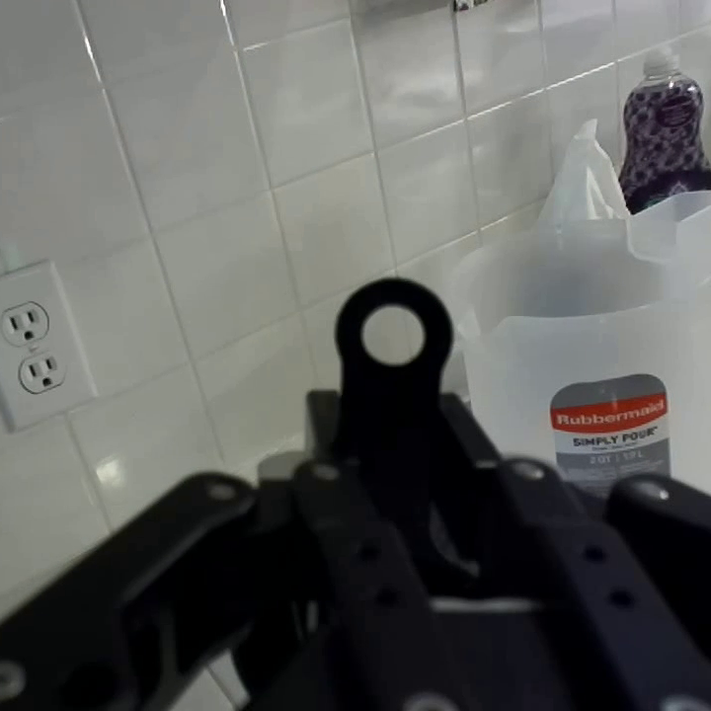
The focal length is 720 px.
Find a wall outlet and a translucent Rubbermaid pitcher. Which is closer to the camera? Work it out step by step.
Wall outlet: at (15, 309), depth ~ 51.7 cm
Translucent Rubbermaid pitcher: at (546, 334), depth ~ 31.9 cm
Comparison: 31.9 < 51.7
Closer to the camera: translucent Rubbermaid pitcher
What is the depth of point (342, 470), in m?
0.127
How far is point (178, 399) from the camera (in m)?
0.607
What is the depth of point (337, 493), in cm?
12.1
